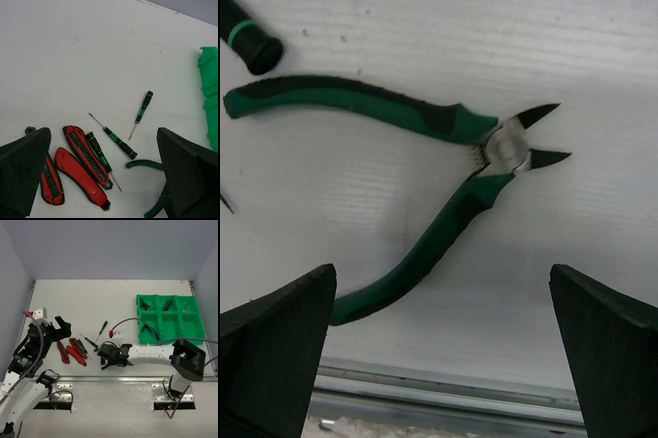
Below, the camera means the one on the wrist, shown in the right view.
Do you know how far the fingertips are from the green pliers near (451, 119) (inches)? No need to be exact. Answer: ~3 inches
